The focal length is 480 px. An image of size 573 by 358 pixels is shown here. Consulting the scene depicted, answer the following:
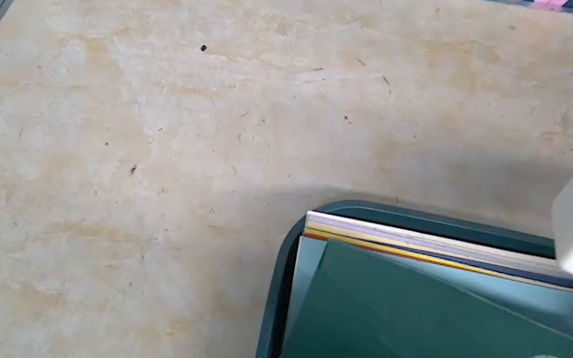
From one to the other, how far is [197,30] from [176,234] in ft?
0.715

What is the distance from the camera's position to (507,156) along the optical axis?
418 mm

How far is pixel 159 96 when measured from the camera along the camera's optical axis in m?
0.435

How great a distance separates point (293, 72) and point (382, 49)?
0.099 m

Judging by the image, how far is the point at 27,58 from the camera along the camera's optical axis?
0.455m

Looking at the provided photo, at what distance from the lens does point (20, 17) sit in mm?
488

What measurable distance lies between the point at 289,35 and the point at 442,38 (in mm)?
159

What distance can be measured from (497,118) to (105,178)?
1.136 ft

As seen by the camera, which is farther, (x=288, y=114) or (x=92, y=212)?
(x=288, y=114)

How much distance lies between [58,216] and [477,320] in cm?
30.1

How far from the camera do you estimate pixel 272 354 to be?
248mm

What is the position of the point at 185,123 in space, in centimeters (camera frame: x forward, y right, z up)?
(41.7, -8.5, 4.3)

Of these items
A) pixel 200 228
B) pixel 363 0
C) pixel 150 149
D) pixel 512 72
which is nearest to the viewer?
pixel 200 228

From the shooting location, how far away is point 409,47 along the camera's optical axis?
49.4cm

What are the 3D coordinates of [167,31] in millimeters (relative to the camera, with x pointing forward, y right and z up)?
(485, -116, 134)

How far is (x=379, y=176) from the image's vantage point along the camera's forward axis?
398 mm

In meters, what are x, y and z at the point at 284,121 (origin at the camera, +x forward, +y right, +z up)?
(0.426, -0.001, 0.045)

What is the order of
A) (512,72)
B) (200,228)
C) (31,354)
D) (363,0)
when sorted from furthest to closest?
(363,0) > (512,72) > (200,228) > (31,354)

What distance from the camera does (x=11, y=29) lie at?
477 millimetres

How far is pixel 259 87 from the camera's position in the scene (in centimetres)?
44.8

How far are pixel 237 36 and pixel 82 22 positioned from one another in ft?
0.496

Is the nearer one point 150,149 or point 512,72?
point 150,149

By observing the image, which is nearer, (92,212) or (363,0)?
(92,212)
